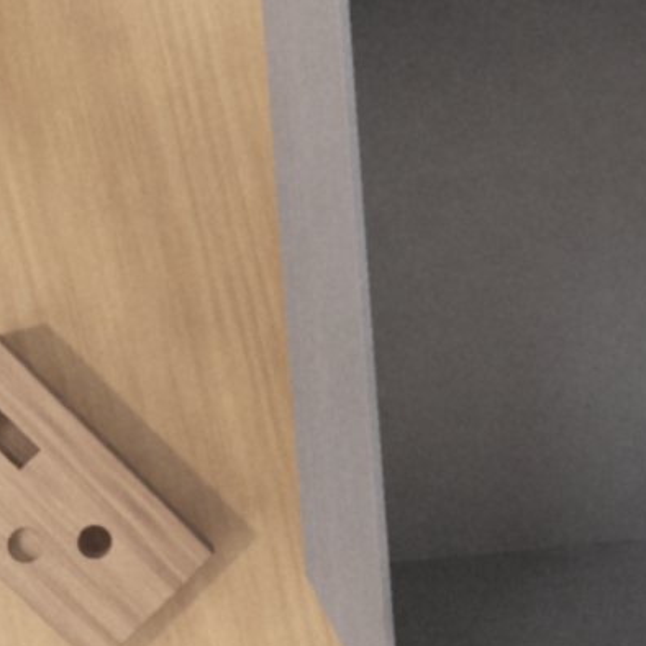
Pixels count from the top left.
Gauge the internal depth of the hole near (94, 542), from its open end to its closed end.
10mm.

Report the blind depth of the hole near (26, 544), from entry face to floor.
3mm.

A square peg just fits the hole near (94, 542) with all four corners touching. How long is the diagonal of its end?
10mm.

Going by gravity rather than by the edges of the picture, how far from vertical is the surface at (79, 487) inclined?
90 degrees.

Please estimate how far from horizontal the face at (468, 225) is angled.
0 degrees.

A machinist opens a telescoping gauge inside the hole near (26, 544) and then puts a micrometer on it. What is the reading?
11mm.

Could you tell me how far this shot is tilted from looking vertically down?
8 degrees.

